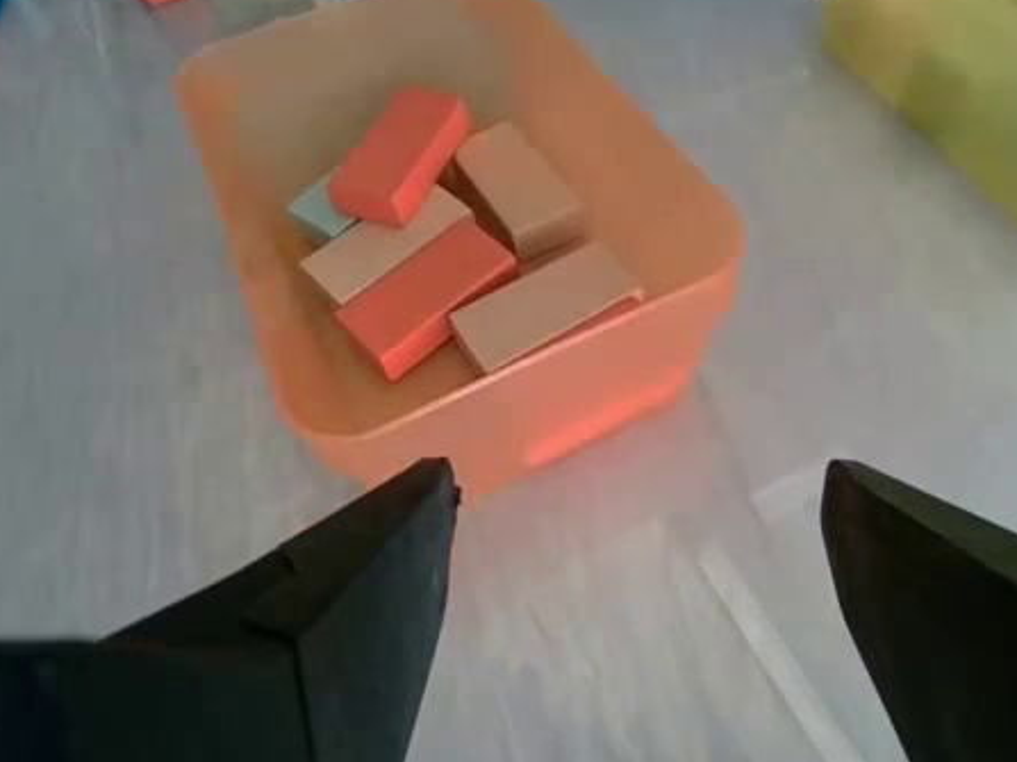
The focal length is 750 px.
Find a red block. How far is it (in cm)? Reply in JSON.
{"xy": [387, 174], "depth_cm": 26.9}
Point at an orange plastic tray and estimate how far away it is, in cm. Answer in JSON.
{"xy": [285, 89], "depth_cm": 27.7}
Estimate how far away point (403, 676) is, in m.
0.083
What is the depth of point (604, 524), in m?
0.223
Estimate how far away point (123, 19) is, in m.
0.412
